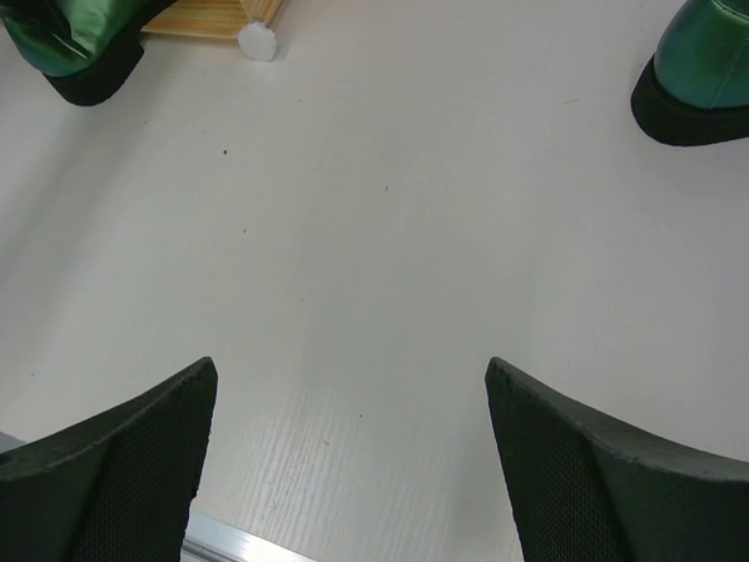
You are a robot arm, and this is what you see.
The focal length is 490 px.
- How much farther forward along the tool axis is the green sneaker at (695, 97) than the fingertips? Measure in mm. A rough figure will do.
- approx. 226 mm
- How far forward until the jaws are level with the white round corner connector at (254, 38)? Measure in mm. A rough figure will do.
- approx. 399 mm
- I'm aiming for the green sneaker at (695, 97): left or right from here?
- right
- Relative to my gripper, is the white round corner connector at (254, 38) on the left or the right?
- left
